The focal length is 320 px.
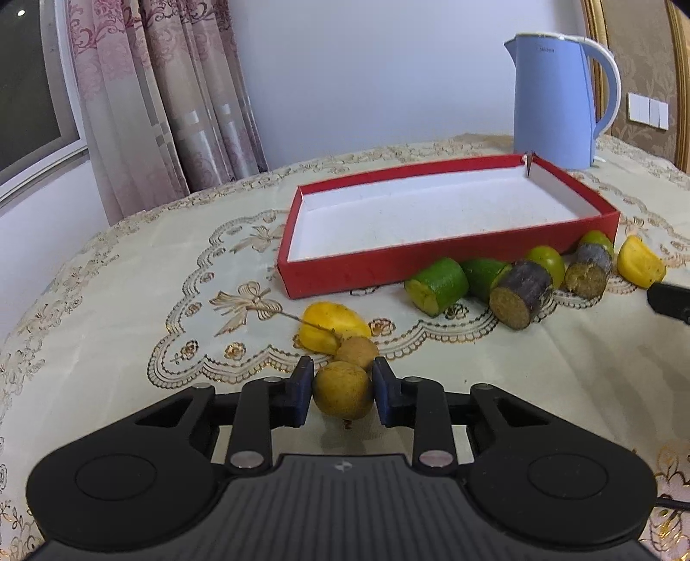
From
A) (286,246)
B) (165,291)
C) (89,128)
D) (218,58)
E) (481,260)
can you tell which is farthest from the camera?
(218,58)

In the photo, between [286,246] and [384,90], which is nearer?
[286,246]

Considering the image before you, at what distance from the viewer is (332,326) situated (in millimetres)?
194

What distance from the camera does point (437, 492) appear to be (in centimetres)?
5.0

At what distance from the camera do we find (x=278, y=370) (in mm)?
203

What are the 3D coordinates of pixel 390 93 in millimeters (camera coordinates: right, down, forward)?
(172, -695, 1009)

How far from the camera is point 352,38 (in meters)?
0.905

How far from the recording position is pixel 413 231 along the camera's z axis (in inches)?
12.18

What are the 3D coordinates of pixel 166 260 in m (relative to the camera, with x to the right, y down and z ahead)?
(-0.231, -0.035, 0.379)

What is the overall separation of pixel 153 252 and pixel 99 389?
0.255 meters

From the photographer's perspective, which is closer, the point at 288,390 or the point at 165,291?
the point at 288,390

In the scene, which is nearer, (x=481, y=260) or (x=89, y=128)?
(x=481, y=260)

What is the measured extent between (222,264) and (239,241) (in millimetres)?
45

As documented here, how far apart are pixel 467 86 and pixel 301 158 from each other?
72.3 cm

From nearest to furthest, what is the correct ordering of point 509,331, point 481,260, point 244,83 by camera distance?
point 509,331 → point 481,260 → point 244,83

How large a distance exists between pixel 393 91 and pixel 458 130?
273mm

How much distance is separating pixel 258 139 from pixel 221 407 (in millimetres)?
1365

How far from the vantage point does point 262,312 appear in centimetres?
25.5

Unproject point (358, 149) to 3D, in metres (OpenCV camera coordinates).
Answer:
(0.061, -0.533, 1.177)

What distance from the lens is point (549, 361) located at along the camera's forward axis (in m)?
0.165

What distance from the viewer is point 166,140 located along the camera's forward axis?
75.9 centimetres

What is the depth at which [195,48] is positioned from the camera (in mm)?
762

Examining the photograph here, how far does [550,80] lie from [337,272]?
0.464 metres
